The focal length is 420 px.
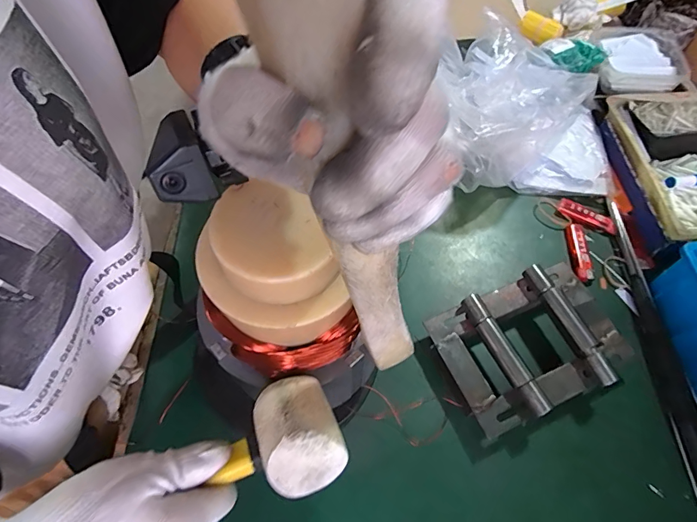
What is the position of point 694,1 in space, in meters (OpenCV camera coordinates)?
(0.619, -0.466, 0.746)

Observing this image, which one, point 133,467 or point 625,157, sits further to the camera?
point 625,157

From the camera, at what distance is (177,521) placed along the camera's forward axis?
22.2 centimetres

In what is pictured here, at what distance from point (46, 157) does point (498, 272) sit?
48.3 cm

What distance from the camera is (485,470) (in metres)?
0.421

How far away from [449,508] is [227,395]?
0.249 m

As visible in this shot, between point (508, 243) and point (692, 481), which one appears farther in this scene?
point (508, 243)

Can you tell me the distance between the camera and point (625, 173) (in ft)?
1.929

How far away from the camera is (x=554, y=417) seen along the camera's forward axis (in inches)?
17.59

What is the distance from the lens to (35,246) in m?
0.188

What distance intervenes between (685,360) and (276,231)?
0.489m

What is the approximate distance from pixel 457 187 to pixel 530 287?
179 millimetres

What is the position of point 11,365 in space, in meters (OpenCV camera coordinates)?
(-0.153, 0.048, 0.190)

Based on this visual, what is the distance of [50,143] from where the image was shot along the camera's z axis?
7.21 inches

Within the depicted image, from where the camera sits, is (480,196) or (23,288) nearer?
(23,288)

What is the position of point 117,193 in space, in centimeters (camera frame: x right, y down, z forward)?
(-12.6, -3.7, 22.7)

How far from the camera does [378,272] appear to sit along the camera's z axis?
0.634 feet

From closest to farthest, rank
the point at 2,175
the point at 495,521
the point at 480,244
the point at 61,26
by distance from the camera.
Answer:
1. the point at 2,175
2. the point at 61,26
3. the point at 495,521
4. the point at 480,244

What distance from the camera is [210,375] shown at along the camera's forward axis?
1.475 feet

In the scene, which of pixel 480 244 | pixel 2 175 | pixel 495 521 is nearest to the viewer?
pixel 2 175

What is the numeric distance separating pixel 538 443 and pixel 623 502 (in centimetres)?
9.0

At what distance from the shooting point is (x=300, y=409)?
261mm

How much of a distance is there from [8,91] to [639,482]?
57.3cm
